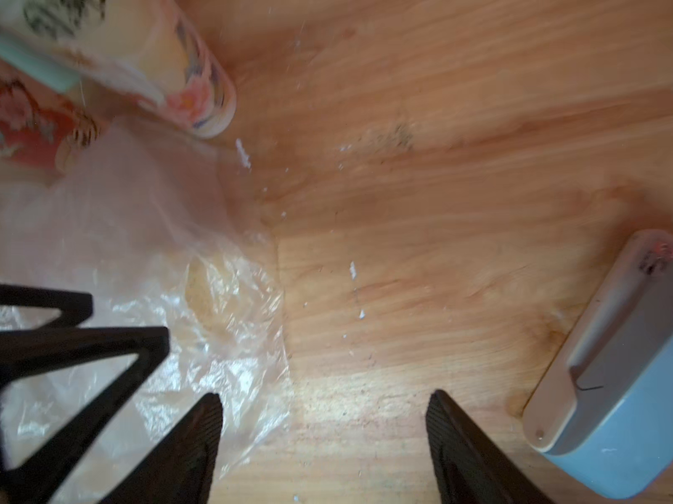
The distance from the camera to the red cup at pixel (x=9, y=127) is 19.2 centimeters.
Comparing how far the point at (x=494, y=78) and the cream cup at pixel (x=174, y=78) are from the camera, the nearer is the cream cup at pixel (x=174, y=78).
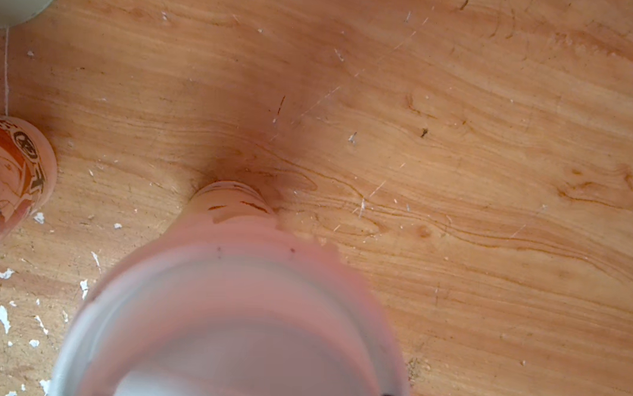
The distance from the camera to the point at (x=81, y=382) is 7.9 centimeters.
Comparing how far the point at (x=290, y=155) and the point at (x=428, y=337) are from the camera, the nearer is the point at (x=290, y=155).
